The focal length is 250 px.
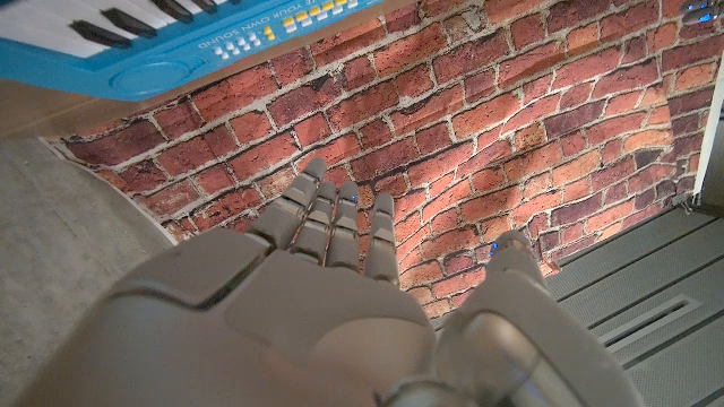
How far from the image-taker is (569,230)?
2.770 ft

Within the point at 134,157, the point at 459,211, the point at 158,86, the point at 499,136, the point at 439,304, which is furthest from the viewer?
the point at 439,304

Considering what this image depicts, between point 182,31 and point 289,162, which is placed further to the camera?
point 289,162

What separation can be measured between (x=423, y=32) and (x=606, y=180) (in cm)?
74.0

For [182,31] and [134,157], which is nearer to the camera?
[182,31]

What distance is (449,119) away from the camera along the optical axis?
2.133 feet

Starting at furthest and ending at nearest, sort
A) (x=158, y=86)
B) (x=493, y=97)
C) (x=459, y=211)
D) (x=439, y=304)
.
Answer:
1. (x=439, y=304)
2. (x=459, y=211)
3. (x=493, y=97)
4. (x=158, y=86)

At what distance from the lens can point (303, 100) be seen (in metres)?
0.62

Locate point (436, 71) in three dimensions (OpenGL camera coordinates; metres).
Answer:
(0.172, 0.322, -0.623)

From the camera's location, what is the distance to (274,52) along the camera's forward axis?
1.678 ft

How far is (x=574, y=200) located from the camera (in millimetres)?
814

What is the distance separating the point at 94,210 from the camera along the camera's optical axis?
0.47m

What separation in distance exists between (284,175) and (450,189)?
0.49 m

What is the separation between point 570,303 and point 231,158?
1.87 metres

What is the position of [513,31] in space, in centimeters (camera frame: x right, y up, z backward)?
(36.0, 41.2, -61.8)

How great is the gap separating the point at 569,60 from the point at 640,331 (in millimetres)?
1385

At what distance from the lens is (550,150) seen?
0.75 metres

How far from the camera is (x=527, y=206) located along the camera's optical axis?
784 mm

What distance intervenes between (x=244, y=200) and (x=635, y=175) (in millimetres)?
1220

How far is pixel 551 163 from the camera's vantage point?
0.76m

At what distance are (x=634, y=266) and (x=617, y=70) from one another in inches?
52.28

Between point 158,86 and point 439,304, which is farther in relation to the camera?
point 439,304

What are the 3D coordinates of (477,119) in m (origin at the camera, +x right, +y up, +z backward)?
(0.291, 0.225, -0.658)
